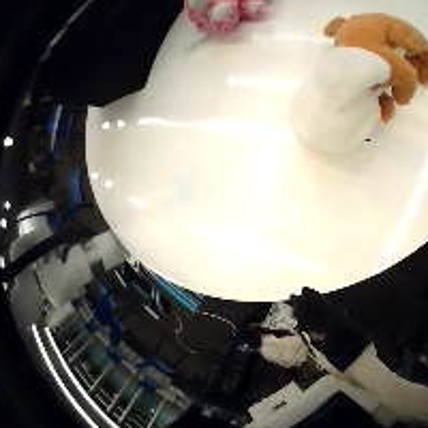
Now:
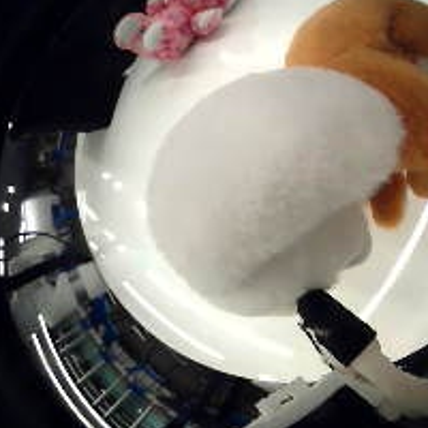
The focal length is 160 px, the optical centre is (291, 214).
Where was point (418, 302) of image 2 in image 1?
[417, 189]
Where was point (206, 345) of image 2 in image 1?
[247, 265]
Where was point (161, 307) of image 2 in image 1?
[201, 236]
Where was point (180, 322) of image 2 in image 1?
[222, 245]
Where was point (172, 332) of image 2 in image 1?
[208, 266]
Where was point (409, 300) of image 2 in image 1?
[411, 186]
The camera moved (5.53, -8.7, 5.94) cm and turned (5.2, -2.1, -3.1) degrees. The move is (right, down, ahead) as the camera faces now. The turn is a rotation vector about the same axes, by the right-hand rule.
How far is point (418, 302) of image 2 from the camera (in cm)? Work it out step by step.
In image 1: (417, 189)
Lens distortion: too large to triangulate
Depth ≈ 10.7 cm
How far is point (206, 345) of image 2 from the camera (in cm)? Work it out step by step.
In image 1: (247, 265)
Lens distortion: too large to triangulate
Depth ≈ 16.3 cm
